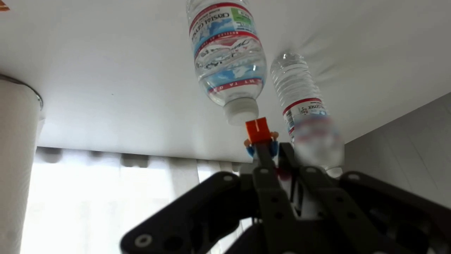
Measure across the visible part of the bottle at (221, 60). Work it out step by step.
True size ≈ 6.0 cm
Edge pixels: (195, 65), (264, 54)
Size in pixels = √((264 − 195)² + (65 − 54)²) = 70 px
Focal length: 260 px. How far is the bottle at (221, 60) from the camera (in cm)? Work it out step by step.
Distance = focal length × true size ÷ size in pixels = 260 × 6.0 ÷ 70 = 22.3 cm
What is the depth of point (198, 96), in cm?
50.7
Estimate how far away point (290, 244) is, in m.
0.073
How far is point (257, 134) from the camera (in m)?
0.178
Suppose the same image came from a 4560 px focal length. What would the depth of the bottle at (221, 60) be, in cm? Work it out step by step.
Distance = focal length × true size ÷ size in pixels = 4560 × 6.0 ÷ 70 = 390.9 cm
